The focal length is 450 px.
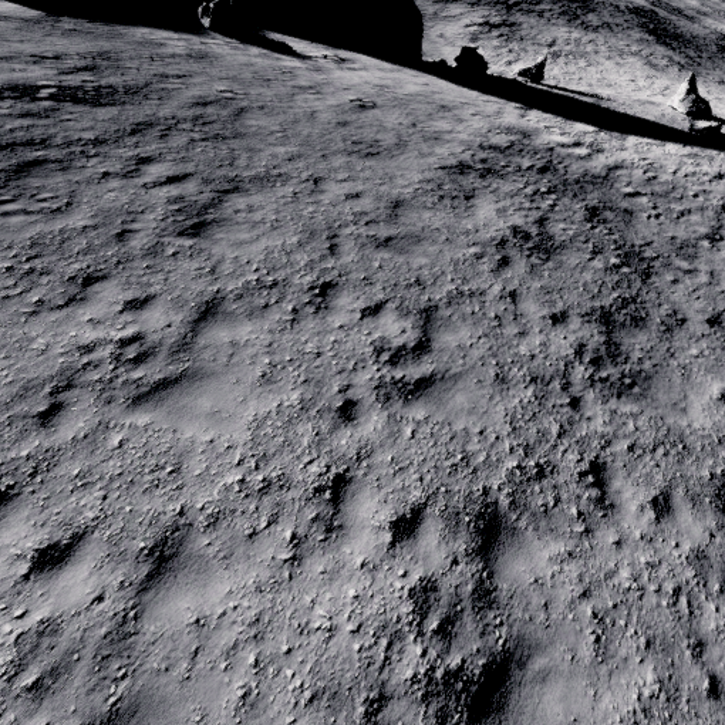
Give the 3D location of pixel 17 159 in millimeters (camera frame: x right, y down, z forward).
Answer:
(-7443, -4421, 10120)

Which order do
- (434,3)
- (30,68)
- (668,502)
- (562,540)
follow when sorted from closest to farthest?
1. (562,540)
2. (668,502)
3. (30,68)
4. (434,3)

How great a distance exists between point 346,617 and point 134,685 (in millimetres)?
2172

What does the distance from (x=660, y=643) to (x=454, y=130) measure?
15.1 metres

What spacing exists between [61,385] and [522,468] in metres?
6.96

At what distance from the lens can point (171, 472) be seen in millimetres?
6325

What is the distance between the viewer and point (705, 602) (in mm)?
6070

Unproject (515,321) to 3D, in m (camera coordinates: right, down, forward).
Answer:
(3.19, -0.86, 9.22)

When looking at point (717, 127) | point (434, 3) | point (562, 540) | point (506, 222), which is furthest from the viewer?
point (434, 3)

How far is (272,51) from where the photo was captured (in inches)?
698

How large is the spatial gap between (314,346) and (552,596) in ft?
16.8

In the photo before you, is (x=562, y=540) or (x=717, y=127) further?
(x=717, y=127)

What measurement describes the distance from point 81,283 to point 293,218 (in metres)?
4.39

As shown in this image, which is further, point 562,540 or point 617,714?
point 562,540

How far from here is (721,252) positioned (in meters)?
12.4

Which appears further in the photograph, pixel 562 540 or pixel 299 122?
pixel 299 122

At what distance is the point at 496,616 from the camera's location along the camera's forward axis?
5.67m

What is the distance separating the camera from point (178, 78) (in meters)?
14.0

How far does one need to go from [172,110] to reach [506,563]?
13.7 m

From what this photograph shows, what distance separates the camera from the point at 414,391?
25.4 feet

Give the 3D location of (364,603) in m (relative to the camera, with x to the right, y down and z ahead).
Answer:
(0.04, 2.84, 5.60)

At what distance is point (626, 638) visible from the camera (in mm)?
5672

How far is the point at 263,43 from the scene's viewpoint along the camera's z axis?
1868 centimetres
